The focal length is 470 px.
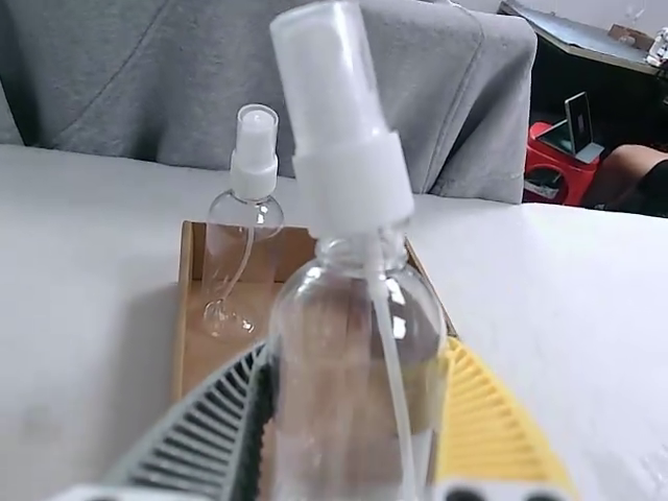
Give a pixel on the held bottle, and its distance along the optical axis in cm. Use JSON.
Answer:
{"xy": [355, 419], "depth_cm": 10.7}

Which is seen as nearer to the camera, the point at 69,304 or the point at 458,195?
the point at 69,304

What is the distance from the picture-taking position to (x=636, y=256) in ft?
1.97

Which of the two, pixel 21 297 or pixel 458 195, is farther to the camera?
pixel 458 195

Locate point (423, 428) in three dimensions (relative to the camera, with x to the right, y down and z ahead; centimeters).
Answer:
(2.1, 4.1, 11.0)

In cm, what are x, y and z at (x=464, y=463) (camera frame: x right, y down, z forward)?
(2.3, 3.7, 8.3)

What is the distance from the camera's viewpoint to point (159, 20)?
42.5 centimetres

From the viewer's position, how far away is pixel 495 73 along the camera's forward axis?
1.696 ft

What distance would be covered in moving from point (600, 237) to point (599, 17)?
2263 mm

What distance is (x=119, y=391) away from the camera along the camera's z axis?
32.1 cm

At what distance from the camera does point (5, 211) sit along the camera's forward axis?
42.1 cm

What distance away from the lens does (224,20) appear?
0.43 meters

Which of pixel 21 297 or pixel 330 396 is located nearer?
pixel 330 396

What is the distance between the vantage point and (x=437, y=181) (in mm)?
636

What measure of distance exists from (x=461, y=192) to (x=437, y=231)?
95mm

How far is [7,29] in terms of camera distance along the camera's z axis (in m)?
0.43

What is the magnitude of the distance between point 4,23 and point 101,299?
0.28 meters
